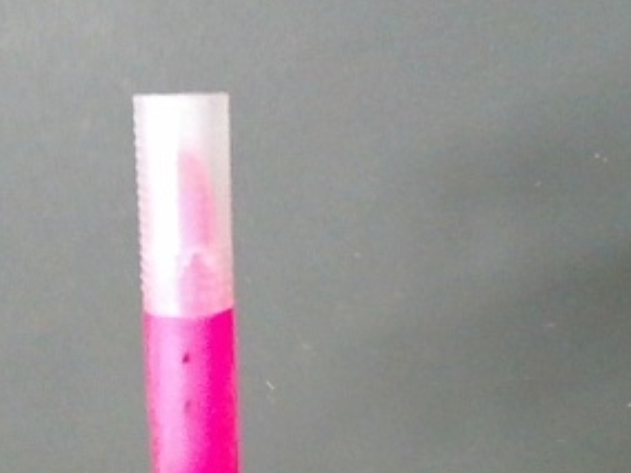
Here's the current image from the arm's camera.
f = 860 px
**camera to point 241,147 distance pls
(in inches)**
The distance from the camera to point 241,147 is 15.8 inches.

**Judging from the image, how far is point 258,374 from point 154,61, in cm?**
The 3D distance between point 258,374 and point 154,61 comes to 15.9 centimetres.

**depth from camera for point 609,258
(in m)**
Point 609,258 sits 0.406 metres from the camera.

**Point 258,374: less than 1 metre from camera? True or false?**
true

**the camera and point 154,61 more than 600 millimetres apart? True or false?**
false

